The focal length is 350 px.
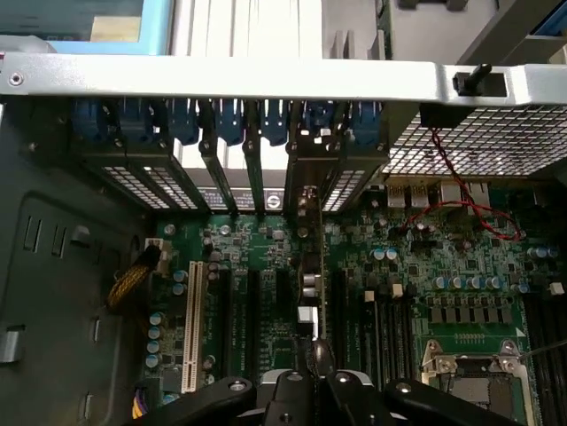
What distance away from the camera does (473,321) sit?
24.8 cm

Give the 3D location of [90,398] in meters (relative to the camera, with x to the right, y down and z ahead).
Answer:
(-0.104, 0.098, 0.187)

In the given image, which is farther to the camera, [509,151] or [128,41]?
[128,41]

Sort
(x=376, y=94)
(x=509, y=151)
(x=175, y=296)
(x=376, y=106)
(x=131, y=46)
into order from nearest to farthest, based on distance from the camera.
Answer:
(x=376, y=94) → (x=376, y=106) → (x=509, y=151) → (x=175, y=296) → (x=131, y=46)

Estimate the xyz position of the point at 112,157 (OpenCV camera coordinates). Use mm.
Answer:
(-79, -28, 162)

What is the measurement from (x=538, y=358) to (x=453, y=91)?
0.22 m

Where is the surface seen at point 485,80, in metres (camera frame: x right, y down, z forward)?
(0.075, -0.051, 0.128)

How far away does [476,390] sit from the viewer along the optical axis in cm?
24.0

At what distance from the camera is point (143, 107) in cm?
14.9

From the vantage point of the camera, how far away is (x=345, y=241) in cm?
26.5

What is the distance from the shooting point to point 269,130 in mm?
154

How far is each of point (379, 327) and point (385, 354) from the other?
1.9 centimetres

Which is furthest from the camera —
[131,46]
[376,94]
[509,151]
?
[131,46]

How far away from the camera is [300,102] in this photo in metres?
0.16

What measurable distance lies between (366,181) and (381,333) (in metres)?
0.12

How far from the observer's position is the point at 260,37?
1.040ft

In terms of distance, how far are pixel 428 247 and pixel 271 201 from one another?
0.400 ft

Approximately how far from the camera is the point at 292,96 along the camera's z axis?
0.12 metres

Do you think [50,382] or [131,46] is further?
[131,46]

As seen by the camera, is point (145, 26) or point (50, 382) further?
point (145, 26)

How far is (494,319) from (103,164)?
27.0 cm

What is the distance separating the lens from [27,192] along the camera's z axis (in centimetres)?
13.7

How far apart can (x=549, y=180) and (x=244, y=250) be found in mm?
228
